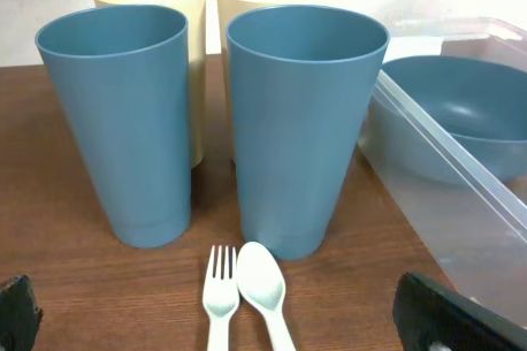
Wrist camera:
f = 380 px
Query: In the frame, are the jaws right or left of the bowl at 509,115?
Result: left
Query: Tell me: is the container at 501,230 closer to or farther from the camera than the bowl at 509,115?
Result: closer
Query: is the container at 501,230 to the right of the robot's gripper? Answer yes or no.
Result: Yes
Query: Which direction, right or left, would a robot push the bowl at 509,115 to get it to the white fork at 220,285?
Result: left
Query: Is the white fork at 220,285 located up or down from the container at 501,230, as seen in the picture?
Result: down
